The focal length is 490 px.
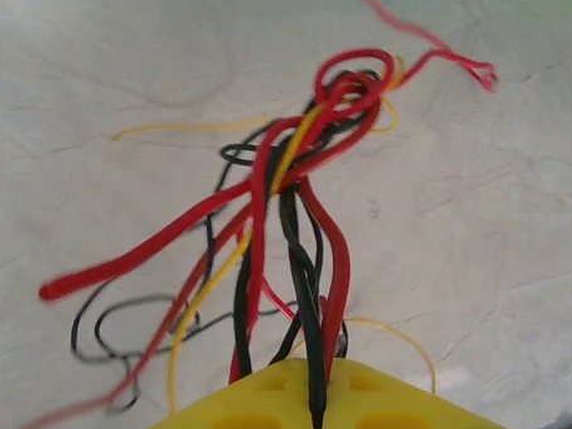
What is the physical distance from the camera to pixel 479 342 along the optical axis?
0.310 meters

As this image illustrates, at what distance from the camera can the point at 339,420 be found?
6.9 cm

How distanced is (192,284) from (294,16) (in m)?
0.174

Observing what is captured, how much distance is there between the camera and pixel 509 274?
32.1 cm

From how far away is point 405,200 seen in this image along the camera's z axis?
1.009 feet

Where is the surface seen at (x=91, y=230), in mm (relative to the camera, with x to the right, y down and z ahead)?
(-102, 8, 262)

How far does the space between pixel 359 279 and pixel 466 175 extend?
104 mm

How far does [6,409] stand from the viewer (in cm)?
24.5

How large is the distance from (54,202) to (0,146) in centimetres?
3.9

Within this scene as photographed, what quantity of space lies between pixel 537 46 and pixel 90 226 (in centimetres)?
32.7

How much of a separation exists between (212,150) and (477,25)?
0.209 m

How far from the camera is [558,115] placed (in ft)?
1.129

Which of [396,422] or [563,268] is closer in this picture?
[396,422]

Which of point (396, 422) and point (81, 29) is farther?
point (81, 29)

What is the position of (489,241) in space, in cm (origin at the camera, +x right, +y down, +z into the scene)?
(13.6, 1.8, 31.9)

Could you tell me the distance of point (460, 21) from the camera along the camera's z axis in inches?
13.04

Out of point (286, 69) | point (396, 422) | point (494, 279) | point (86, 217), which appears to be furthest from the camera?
point (494, 279)

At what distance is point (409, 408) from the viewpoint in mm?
72

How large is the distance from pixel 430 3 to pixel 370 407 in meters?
0.320

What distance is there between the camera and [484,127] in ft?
1.074

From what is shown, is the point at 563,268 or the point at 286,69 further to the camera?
the point at 563,268

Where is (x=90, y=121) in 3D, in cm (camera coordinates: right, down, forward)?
(-10.5, -5.0, 26.7)

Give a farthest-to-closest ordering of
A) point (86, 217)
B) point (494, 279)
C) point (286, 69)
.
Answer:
point (494, 279)
point (286, 69)
point (86, 217)
